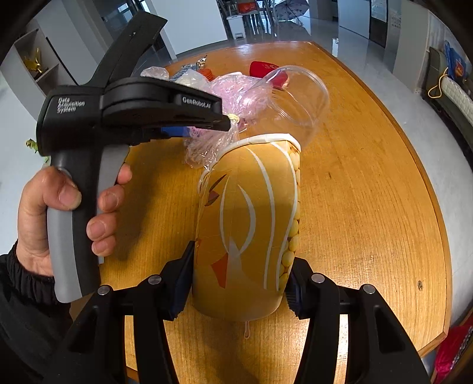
To grasp the paper cup @ (247, 236), the gripper must open about 2.0 inches.
The depth at the paper cup @ (247, 236) is 3.1 inches.
